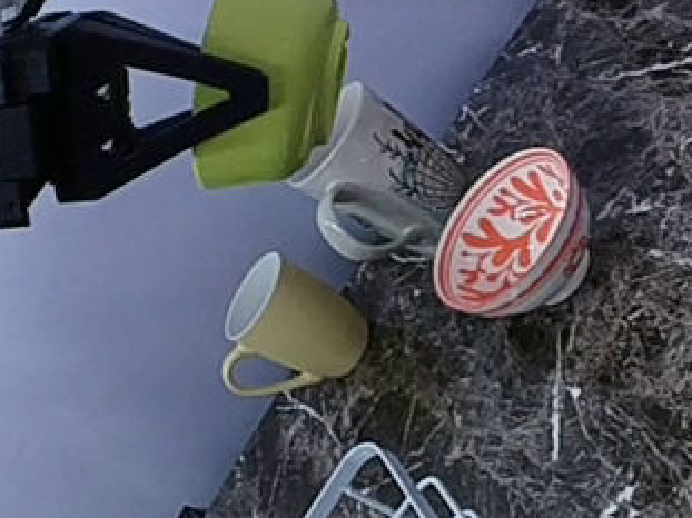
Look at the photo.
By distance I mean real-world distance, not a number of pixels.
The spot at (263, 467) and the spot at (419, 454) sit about 0.235m from each other.
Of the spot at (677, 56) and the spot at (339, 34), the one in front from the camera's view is the spot at (339, 34).
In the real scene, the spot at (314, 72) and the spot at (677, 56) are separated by 0.305m, point to point.
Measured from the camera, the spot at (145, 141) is 0.286m away.
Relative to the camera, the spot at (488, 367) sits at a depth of 0.490m.
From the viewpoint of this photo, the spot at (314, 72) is 0.311m away.
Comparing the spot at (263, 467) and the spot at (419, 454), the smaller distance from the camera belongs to the spot at (419, 454).
